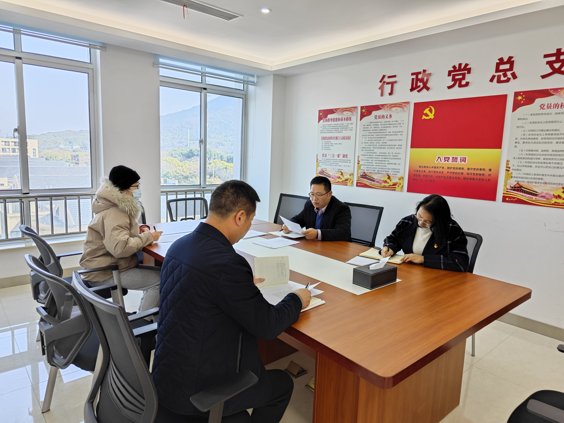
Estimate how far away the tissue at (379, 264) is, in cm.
200.0
